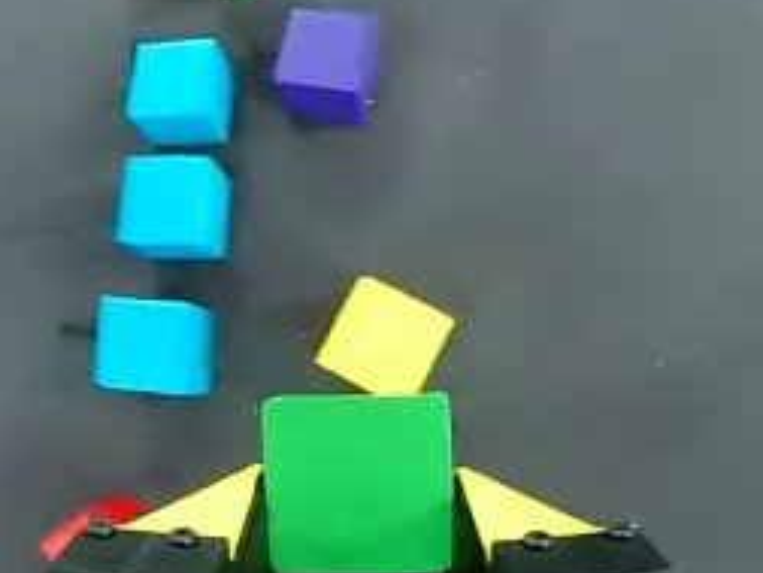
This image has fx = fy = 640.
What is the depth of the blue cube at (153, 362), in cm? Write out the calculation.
Physical span ≈ 3.0 cm
Opposite edges: (151, 396), (159, 302)
Apparent span = sqrt((159 - 151)^2 + (396 - 302)^2) = 94 px
Distance from the camera = focal length * physical span / apparent span = 640 * 3.0 / 94 = 20.4 cm
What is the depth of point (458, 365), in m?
0.219
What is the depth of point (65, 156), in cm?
24.3
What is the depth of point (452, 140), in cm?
23.7
